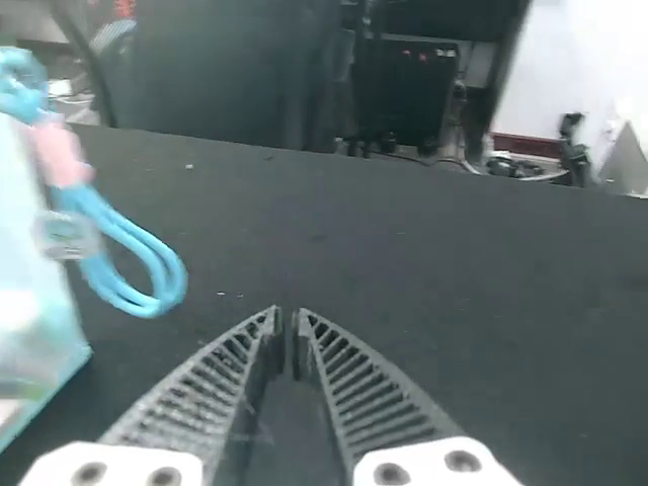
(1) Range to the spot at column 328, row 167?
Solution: 45.9 centimetres.
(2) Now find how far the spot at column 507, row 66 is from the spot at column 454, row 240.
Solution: 138.8 centimetres.
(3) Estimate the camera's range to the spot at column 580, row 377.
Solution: 29.6 centimetres.
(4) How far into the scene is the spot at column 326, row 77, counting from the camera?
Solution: 89.4 centimetres.
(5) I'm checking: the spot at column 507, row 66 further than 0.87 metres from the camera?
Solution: Yes.
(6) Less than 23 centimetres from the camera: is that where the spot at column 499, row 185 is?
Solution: No.
